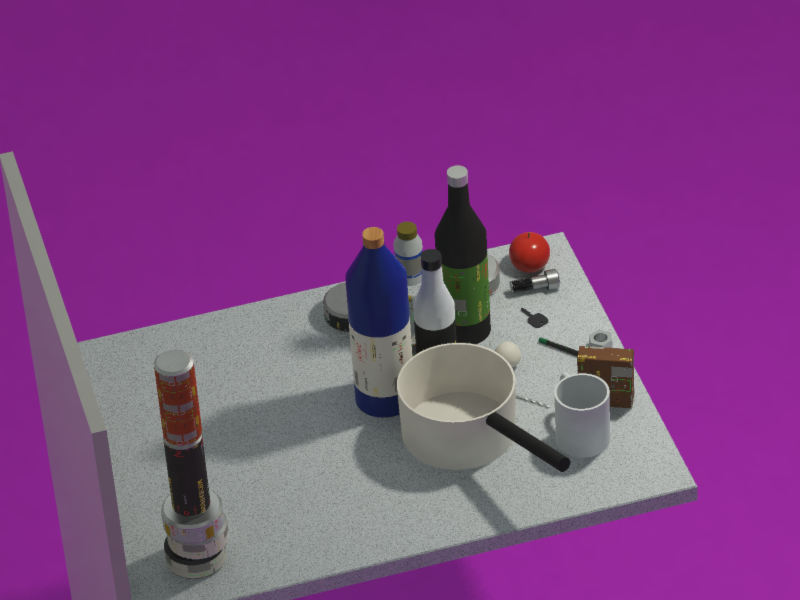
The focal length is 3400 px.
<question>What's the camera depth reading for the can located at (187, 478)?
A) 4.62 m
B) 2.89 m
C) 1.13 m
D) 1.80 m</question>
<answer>A)</answer>
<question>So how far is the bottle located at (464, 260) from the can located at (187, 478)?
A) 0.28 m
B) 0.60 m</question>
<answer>B)</answer>
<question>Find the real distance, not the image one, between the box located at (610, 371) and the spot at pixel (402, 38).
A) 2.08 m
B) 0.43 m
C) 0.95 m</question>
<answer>A)</answer>
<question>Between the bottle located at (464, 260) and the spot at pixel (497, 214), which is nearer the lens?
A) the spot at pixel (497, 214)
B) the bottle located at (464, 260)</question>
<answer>B)</answer>
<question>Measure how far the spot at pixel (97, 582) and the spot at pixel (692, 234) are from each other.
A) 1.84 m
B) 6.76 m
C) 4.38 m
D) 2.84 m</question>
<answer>A)</answer>
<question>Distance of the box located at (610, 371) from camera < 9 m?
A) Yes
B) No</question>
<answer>A)</answer>
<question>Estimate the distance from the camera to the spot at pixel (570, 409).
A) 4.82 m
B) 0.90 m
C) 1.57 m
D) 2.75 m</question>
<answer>A)</answer>
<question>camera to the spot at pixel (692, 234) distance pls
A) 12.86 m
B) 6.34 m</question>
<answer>B)</answer>
